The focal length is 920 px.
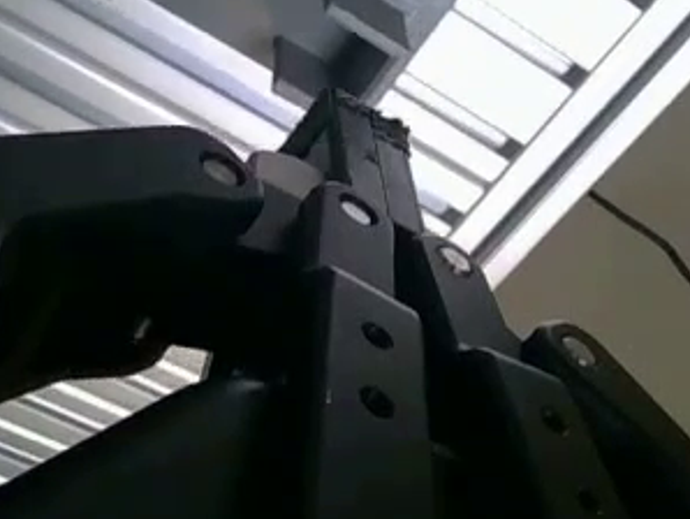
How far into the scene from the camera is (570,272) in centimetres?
145.5

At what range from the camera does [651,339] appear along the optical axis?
1541 millimetres

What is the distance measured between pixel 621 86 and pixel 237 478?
324 mm

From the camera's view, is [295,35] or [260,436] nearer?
[260,436]

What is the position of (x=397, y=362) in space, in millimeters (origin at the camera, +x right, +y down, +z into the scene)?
(5, 10, 91)

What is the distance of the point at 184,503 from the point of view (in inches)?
2.90

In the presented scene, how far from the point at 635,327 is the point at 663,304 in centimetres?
6.2

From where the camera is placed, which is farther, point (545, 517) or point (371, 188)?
point (371, 188)

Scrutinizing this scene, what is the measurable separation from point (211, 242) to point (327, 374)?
1.13 inches

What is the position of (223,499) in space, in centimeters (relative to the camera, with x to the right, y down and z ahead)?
(-1.0, 1.9, 7.6)

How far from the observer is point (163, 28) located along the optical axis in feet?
1.11

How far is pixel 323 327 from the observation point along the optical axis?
0.09 metres

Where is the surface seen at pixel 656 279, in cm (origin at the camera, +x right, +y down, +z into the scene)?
(49.0, 2.9, 146.2)

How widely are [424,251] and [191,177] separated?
1.41 inches

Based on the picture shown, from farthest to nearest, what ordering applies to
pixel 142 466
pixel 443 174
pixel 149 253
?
pixel 443 174, pixel 149 253, pixel 142 466

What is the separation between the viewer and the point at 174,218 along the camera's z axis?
9.9 centimetres

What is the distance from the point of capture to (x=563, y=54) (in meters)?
0.36

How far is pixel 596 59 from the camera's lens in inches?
14.00

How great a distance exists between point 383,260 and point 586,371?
0.03 metres

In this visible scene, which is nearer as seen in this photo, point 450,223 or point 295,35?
point 295,35

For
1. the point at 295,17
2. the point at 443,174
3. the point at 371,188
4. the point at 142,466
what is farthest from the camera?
the point at 443,174

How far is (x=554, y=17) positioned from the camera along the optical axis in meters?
0.34

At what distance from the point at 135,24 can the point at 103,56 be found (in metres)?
0.02
